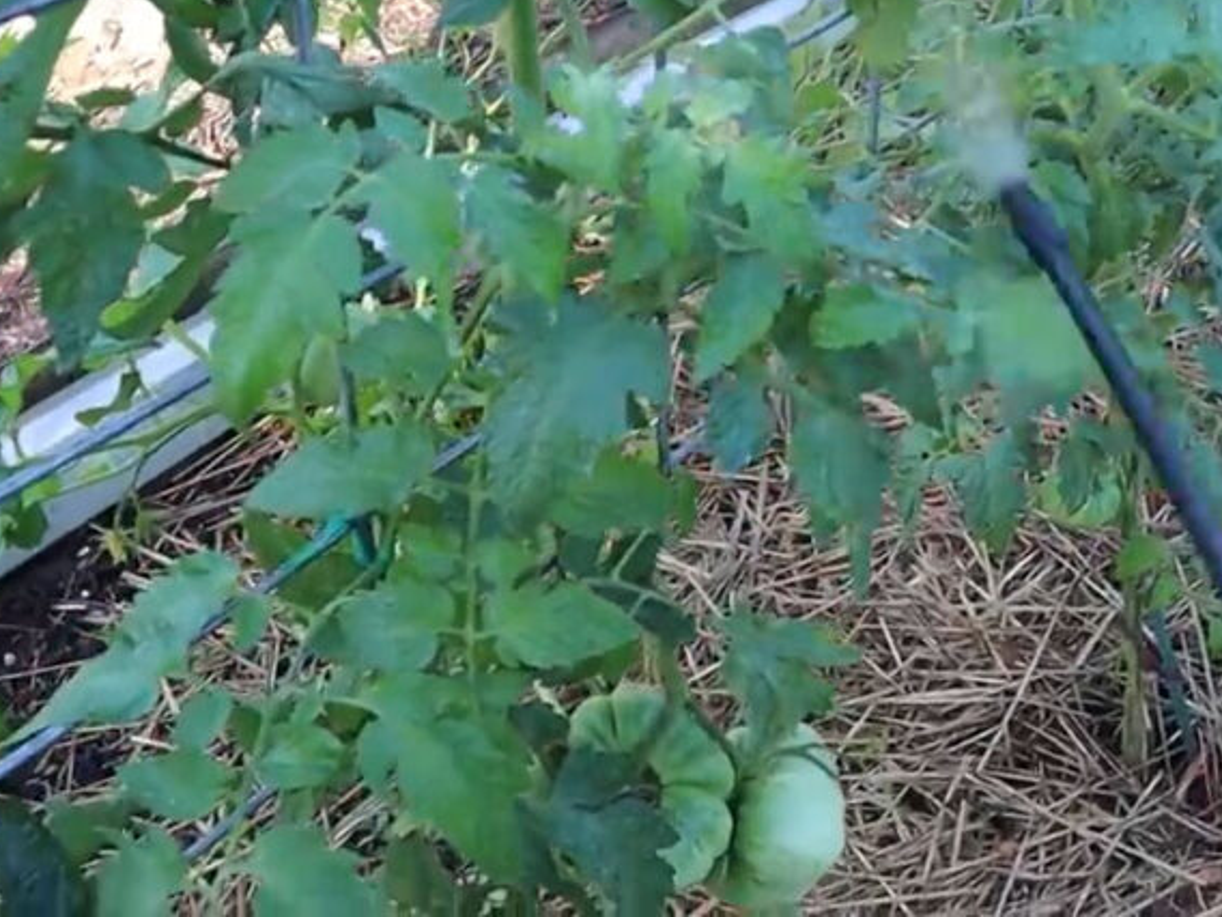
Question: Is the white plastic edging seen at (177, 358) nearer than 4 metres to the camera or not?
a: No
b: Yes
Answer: b

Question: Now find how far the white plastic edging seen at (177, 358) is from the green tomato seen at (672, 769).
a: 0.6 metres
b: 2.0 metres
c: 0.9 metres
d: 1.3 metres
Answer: a

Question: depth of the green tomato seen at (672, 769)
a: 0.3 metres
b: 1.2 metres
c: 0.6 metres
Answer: b

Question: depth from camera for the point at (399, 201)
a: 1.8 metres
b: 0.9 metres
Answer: b

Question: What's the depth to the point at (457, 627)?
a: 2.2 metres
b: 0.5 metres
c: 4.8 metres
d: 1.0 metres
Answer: d

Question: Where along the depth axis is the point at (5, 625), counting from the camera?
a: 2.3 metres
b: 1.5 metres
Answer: b

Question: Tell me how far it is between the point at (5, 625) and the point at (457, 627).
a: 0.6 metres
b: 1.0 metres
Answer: a

